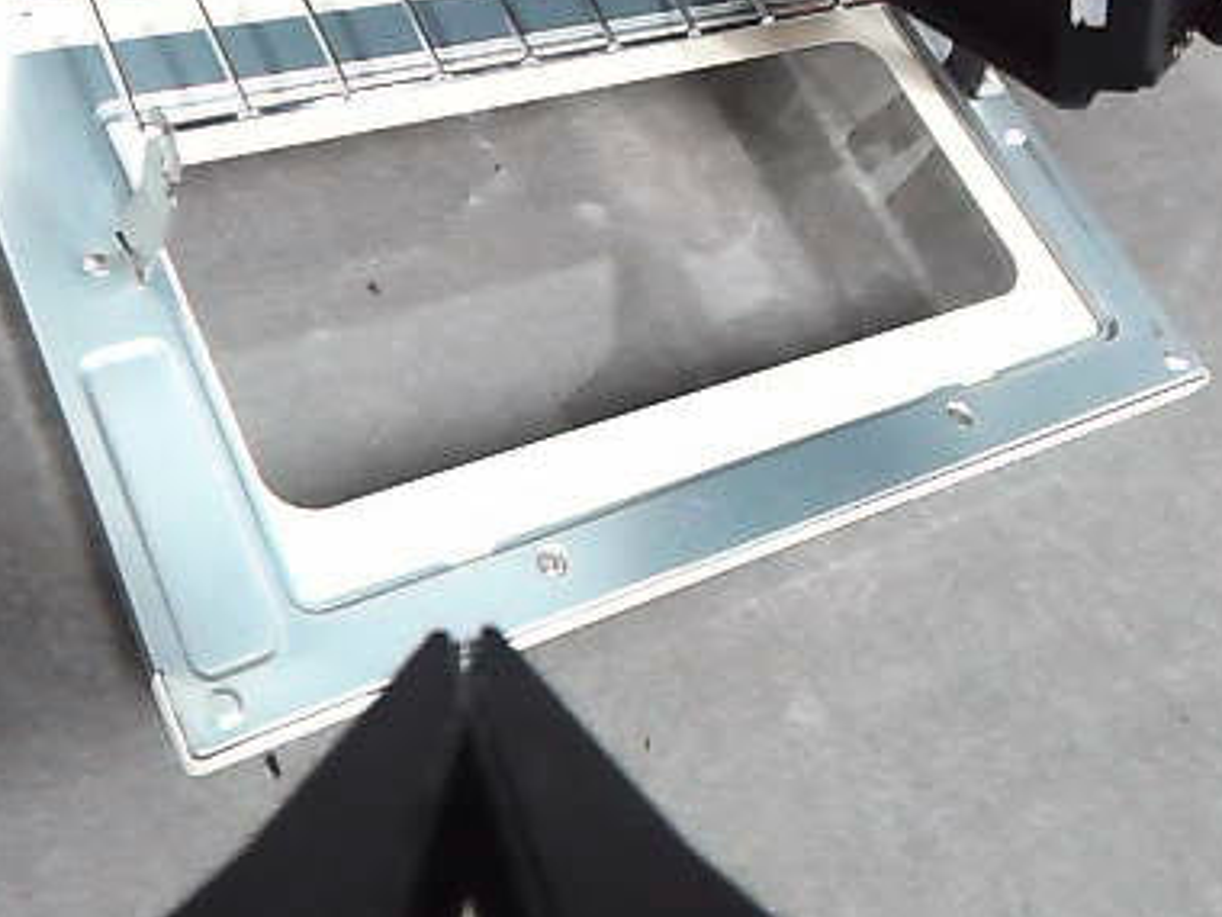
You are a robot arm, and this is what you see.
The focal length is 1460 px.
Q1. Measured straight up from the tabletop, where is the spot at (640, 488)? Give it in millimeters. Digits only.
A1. 38

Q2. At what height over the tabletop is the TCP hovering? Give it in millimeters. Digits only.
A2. 198

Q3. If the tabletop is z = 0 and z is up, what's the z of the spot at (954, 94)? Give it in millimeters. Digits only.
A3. 29

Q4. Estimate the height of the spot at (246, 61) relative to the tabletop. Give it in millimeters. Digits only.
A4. 33

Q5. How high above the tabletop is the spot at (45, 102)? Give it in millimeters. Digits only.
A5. 34

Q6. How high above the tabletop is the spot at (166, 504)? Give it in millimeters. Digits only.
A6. 36

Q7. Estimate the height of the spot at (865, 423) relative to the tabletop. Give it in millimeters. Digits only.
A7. 39

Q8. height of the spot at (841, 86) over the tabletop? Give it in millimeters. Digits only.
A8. 0

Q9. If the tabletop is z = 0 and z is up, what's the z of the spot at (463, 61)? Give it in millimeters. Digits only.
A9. 28

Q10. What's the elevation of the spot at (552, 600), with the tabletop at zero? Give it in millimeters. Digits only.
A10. 38

